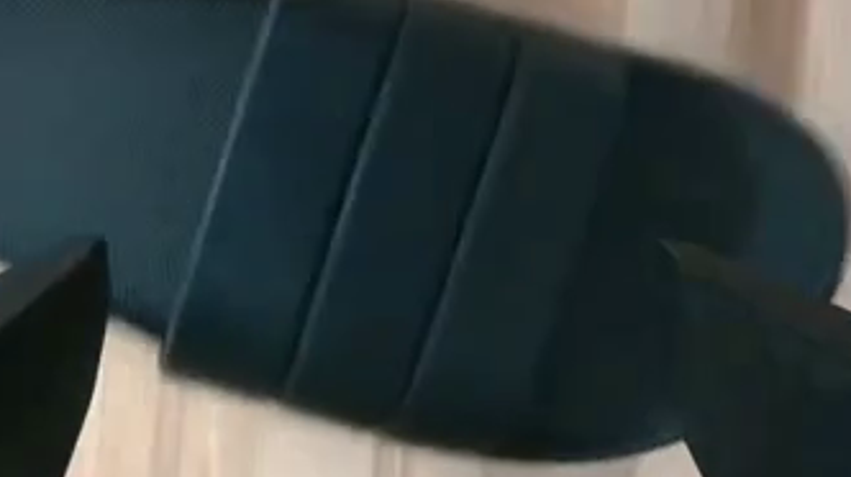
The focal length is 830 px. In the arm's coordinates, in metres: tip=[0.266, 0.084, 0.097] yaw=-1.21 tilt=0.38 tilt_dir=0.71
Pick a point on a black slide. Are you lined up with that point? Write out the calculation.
Black slide: at (380, 175)
Going straight down, the gripper lands at: (409, 222)
Offset right in the picture ≈ -0.007 m
Offset up in the picture ≈ 0.011 m
Picture right, in the arm's axes = (cos(yaw), sin(yaw)) = (cos(-1.21), sin(-1.21)) = (0.353, -0.936)
Picture up, in the arm's axes = (-sin(yaw), cos(yaw)) = (0.936, 0.353)
Move = offset right × picture right + offset up × picture up = -0.007 × (0.353, -0.936) + 0.011 × (0.936, 0.353) = (0.008, 0.010) m
Goal = tip + move = (0.266, 0.084) + (0.008, 0.010) = (0.274, 0.094) m
Distance to move = √(0.008² + 0.010²) = 0.013 m
Lined up (within 0.02 m)? 0.013 < 0.02, so yes
